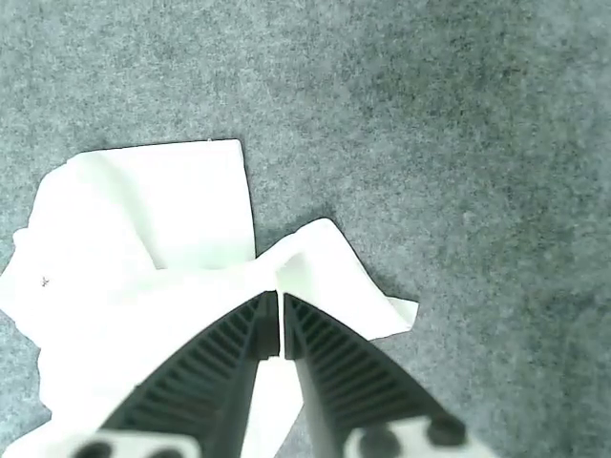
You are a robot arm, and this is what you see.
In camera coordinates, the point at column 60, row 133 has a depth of 9.7 inches.
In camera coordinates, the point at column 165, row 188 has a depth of 9.6 inches.
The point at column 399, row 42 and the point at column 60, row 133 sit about 7.6 inches from each other.
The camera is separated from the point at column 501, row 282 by 9.2 inches.
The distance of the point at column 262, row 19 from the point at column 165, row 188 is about 4.1 inches.
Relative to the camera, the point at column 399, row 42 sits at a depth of 8.7 inches.
